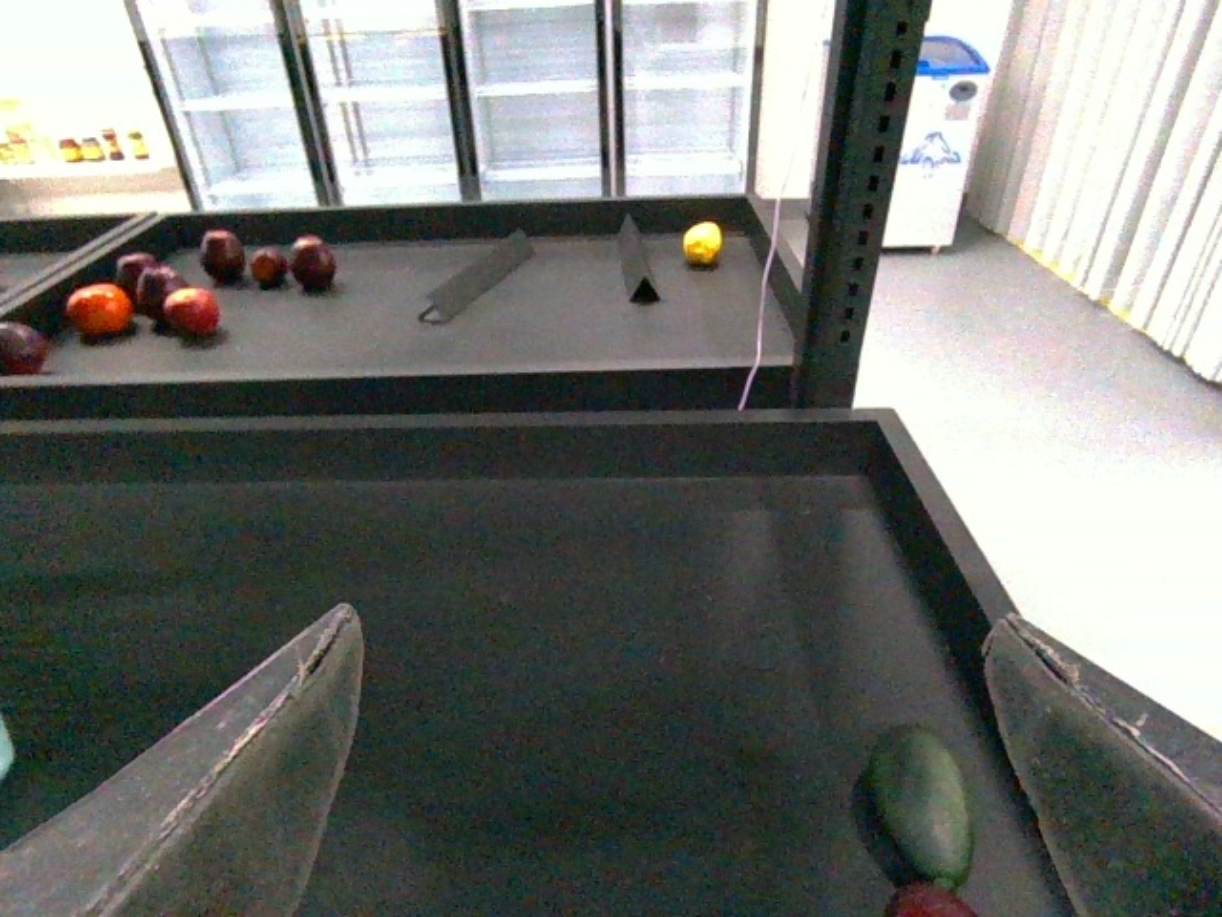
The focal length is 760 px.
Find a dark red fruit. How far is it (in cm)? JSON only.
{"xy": [222, 256], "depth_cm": 133.5}
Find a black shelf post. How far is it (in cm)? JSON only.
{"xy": [875, 33], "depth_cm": 61.6}
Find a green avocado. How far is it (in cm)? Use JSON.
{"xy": [913, 778], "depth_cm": 46.7}
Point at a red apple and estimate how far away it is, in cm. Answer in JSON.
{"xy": [193, 310], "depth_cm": 112.8}
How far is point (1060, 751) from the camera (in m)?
0.085
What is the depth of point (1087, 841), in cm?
8.2
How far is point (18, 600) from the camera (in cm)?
67.9
